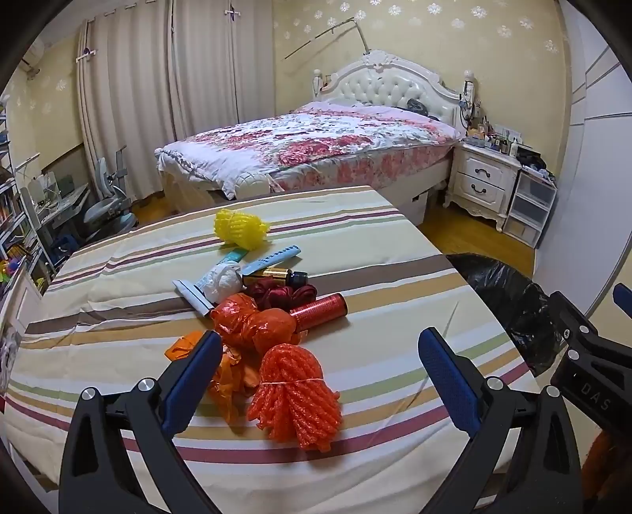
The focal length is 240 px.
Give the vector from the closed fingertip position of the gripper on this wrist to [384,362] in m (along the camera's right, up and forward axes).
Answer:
(0.056, -0.048, 0.060)

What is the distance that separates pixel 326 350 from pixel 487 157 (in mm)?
1802

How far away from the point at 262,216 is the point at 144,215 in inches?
94.28

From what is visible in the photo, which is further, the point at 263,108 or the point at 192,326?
the point at 263,108

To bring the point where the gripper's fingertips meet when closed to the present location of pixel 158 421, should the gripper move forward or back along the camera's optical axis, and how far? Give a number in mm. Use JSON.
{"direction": "back", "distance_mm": 84}

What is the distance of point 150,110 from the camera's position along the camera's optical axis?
5.610 feet

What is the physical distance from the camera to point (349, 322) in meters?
0.23

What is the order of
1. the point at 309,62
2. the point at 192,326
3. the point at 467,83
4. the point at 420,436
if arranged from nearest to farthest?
the point at 420,436
the point at 192,326
the point at 467,83
the point at 309,62

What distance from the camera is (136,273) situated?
0.30m

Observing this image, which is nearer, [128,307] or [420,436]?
[420,436]

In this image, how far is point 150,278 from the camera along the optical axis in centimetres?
28.8

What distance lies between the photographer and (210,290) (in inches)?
9.30

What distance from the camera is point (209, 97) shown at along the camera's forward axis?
2.10m

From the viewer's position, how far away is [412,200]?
135.5 centimetres

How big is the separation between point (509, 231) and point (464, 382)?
1984 mm

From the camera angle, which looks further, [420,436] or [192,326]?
[192,326]

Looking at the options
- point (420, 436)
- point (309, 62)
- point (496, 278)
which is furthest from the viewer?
point (309, 62)

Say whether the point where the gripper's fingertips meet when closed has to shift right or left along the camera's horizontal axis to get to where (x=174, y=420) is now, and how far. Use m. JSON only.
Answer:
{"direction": "left", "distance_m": 0.045}

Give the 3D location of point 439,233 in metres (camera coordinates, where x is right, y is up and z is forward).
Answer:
(0.797, 0.214, 1.463)

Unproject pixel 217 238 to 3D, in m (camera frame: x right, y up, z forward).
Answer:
(-0.161, 0.043, 0.358)

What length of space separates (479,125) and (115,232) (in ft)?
10.64

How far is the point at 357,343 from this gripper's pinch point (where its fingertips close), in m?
0.09

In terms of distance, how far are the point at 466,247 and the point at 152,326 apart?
1601 millimetres

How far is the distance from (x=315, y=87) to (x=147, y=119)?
2018 millimetres

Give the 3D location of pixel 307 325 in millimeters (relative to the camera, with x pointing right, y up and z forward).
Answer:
(-11, -53, 211)

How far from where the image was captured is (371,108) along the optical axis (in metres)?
1.73

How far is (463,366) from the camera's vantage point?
0.07 metres
